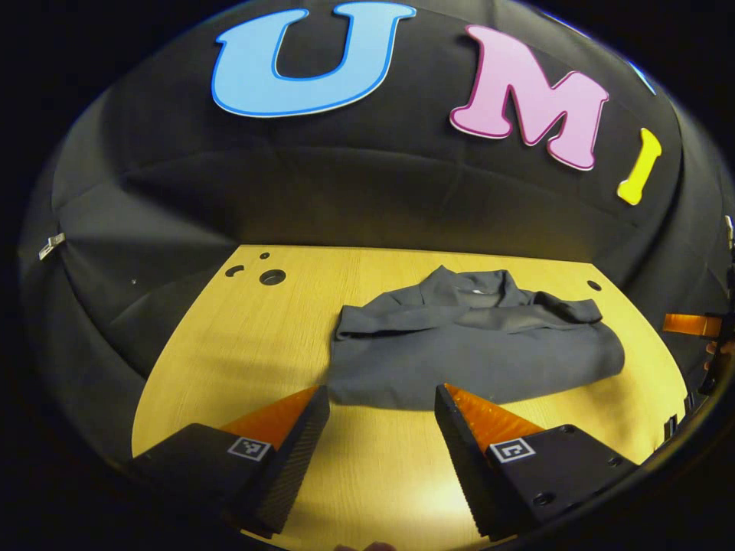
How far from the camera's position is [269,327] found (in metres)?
0.365

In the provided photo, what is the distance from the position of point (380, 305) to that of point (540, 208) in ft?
1.407

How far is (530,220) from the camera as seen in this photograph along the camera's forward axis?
0.462 metres

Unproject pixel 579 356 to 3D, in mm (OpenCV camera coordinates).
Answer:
(369, 160, 286)

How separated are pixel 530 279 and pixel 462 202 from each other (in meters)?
0.276

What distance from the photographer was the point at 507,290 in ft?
1.411

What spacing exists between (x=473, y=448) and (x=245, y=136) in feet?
1.638

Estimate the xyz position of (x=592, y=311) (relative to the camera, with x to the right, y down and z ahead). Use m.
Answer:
(0.457, 0.082, 0.337)

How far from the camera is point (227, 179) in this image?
38.8 cm

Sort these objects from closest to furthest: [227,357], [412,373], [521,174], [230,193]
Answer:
[412,373]
[227,357]
[521,174]
[230,193]

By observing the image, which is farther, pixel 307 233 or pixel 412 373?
pixel 307 233

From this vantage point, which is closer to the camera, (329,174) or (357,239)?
(329,174)

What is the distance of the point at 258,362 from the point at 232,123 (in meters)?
0.433

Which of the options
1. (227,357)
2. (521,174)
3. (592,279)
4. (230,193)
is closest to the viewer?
(227,357)

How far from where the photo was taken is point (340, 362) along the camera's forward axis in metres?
0.291

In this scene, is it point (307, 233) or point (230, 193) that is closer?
point (230, 193)

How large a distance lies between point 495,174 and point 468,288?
26.1 cm

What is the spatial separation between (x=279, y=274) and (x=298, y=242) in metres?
0.111

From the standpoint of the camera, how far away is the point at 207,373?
0.270m

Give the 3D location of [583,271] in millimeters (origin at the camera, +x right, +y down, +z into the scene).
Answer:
(663, -20, 537)

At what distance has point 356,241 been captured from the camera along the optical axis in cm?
54.9

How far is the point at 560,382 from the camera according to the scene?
24.1 centimetres

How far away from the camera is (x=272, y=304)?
0.409 m
